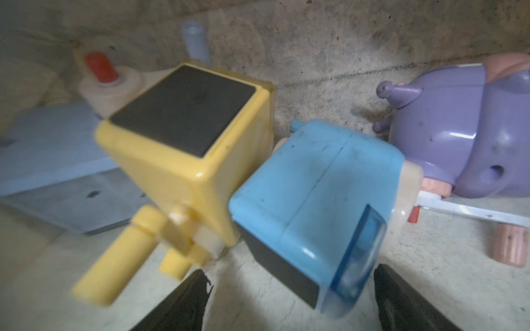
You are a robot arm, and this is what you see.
Along where the gripper points, the separation between its tips and the lilac sharpener @ (x=464, y=137) is 0.038 meters.
Relative to my fingers, the blue sharpener @ (x=312, y=200) is on my right.
Seen from the hand camera, aiming at the lilac sharpener @ (x=464, y=137) calls for a shift up.
The arm's lateral step to align the jaws with the lilac sharpener @ (x=464, y=137) is 0.102 meters to the right.
My fingers reach the yellow sharpener @ (x=187, y=134) once I move 0.036 meters to the left, 0.067 meters up and 0.005 meters forward.
Judging by the wrist camera, the tool tip reaches alignment with the blue sharpener @ (x=312, y=200) by moving up.
